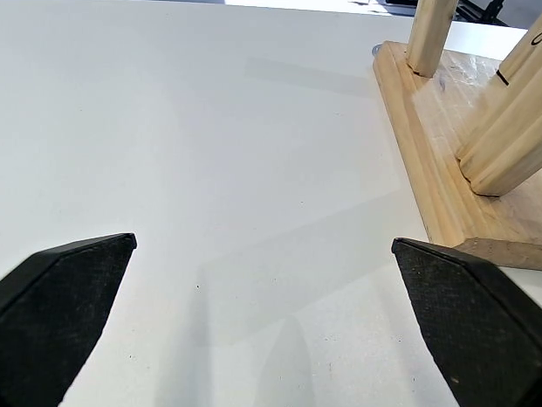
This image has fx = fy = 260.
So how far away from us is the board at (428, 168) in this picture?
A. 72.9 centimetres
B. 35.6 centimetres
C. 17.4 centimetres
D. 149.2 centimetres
C.
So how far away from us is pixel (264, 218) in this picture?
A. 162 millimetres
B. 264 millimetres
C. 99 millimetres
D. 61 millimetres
A.
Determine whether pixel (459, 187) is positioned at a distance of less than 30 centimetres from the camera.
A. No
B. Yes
B.
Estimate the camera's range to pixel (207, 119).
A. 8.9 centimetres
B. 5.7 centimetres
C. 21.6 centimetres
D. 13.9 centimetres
C.
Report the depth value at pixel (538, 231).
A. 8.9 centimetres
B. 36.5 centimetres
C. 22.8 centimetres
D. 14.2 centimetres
D.
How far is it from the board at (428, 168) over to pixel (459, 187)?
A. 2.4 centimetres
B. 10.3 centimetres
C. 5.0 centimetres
A.
